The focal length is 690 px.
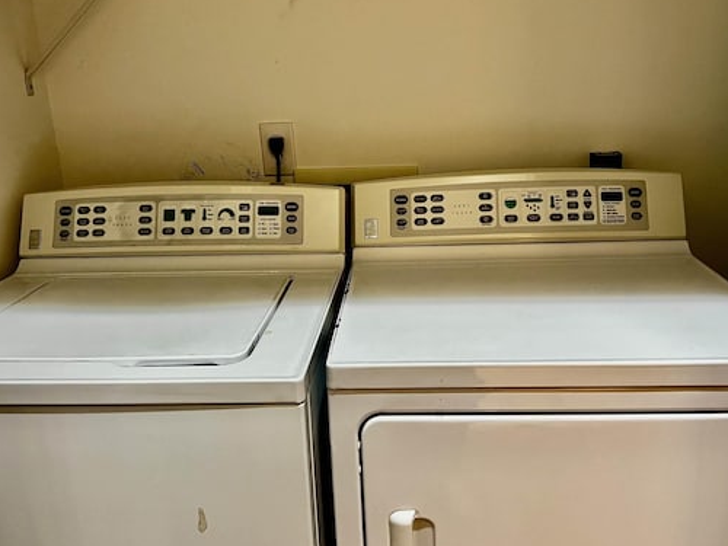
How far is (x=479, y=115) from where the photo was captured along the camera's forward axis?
1.67 meters

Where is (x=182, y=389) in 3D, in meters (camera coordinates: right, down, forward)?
(-0.26, 0.17, 1.01)

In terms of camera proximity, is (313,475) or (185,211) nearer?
(313,475)

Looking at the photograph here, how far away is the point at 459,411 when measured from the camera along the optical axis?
1044 millimetres

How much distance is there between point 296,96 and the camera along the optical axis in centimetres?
169

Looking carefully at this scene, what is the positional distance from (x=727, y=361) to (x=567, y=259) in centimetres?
52

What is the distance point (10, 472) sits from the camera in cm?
107

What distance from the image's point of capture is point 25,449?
1059mm

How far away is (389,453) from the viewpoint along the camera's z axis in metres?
1.06

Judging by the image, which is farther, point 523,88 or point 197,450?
point 523,88

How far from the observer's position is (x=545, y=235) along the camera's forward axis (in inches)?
58.8

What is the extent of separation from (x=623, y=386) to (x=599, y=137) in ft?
2.76

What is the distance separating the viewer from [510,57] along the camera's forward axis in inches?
63.7

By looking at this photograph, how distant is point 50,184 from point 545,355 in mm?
1317

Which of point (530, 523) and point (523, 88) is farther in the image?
point (523, 88)

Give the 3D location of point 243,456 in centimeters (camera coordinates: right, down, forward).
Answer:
(-18, 27, 104)

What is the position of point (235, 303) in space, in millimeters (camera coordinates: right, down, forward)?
(-242, 57, 1309)

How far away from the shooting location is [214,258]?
151cm

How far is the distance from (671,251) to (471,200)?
44 centimetres

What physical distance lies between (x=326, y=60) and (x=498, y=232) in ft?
1.92

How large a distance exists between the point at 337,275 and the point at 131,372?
521mm
